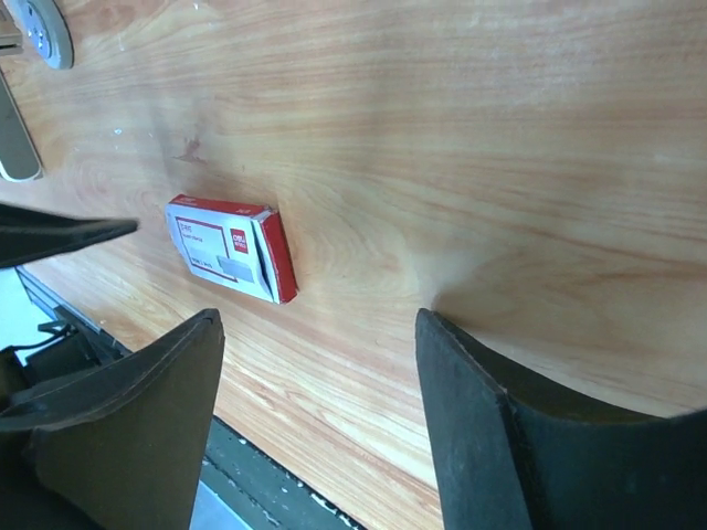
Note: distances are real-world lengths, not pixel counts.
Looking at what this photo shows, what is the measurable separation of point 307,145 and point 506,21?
2.92 inches

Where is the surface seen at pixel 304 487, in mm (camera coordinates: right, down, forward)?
(-30, 136, 289)

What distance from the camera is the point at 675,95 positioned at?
0.09m

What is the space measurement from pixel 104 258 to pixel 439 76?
340mm

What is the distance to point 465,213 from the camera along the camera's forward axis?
129 millimetres

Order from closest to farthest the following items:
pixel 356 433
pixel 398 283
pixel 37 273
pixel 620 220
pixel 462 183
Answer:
pixel 620 220
pixel 462 183
pixel 398 283
pixel 356 433
pixel 37 273

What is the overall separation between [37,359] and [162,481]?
0.50 m

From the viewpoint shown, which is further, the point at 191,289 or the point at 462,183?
the point at 191,289

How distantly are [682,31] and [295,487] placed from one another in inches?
11.53

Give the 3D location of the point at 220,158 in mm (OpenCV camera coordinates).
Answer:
(-56, -45, 194)

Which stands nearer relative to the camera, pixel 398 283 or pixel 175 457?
pixel 175 457

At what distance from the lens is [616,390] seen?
0.12 meters

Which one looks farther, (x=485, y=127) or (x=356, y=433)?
(x=356, y=433)

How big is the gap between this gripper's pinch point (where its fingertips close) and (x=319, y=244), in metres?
0.04

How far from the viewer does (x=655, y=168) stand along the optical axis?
96mm

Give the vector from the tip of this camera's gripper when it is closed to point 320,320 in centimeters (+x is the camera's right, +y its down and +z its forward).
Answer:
(0.3, 0.6, 4.9)

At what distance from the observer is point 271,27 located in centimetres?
14.5

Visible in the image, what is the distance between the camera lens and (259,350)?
0.25m

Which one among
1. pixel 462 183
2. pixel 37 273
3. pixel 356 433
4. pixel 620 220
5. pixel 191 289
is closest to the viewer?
pixel 620 220

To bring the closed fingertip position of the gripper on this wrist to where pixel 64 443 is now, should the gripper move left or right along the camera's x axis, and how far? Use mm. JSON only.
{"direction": "left", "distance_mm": 19}

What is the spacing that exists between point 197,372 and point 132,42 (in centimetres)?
16.3

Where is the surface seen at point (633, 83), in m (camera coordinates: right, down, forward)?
(0.052, -0.034, 0.092)

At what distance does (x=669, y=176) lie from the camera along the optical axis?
0.10 m

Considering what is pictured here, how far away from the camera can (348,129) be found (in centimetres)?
14.2

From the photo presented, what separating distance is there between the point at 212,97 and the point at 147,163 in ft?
0.27

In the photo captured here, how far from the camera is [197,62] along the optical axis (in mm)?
177

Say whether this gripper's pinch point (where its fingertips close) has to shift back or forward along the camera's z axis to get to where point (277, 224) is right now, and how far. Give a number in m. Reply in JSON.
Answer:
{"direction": "forward", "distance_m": 0.035}
